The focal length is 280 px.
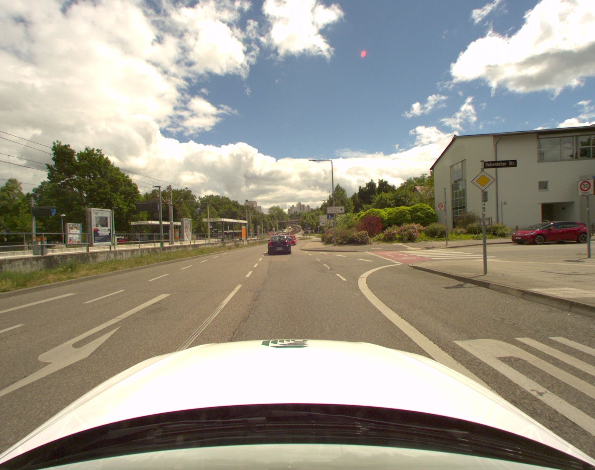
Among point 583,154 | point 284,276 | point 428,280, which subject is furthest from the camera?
point 583,154

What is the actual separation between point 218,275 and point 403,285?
6400mm

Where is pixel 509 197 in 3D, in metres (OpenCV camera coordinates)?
(22.99, -4.04, 32.08)

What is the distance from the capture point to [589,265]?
9235mm

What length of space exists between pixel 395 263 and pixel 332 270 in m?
3.30

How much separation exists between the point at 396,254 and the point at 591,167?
2966cm

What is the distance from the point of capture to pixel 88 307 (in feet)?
19.0

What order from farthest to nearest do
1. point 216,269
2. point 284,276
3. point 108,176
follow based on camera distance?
point 108,176 > point 216,269 > point 284,276

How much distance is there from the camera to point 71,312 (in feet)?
17.8

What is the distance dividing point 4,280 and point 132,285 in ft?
10.7

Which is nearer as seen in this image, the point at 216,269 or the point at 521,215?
the point at 216,269

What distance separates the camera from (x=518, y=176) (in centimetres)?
3196

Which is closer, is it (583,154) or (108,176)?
(583,154)

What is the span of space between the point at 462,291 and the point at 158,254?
16.9 metres

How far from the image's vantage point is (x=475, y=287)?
725cm

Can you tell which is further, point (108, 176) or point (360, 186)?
point (360, 186)

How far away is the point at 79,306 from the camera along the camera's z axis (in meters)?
5.93

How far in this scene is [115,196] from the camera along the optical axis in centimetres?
3650

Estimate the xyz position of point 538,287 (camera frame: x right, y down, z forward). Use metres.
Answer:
(5.04, 1.09, 6.24)

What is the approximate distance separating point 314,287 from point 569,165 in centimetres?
3780

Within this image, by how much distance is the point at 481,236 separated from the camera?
84.0ft

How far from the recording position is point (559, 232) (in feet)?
66.0

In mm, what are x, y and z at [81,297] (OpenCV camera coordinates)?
(-5498, 1571, 6801)
